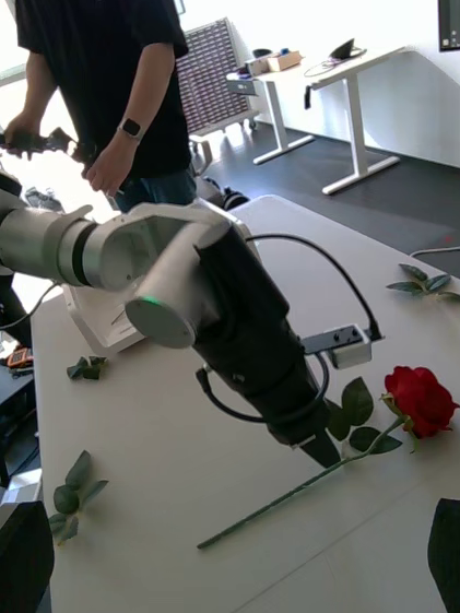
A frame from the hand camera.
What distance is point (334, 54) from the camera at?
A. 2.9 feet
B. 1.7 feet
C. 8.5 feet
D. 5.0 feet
C. 8.5 feet
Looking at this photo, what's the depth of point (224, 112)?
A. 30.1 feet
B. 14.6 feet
B. 14.6 feet
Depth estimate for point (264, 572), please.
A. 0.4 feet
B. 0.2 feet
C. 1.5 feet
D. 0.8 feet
C. 1.5 feet
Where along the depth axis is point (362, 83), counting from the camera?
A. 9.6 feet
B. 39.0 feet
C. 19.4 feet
A. 9.6 feet
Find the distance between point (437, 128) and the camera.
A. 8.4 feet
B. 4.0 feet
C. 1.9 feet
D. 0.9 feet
A. 8.4 feet
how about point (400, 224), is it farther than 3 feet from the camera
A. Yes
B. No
A. Yes
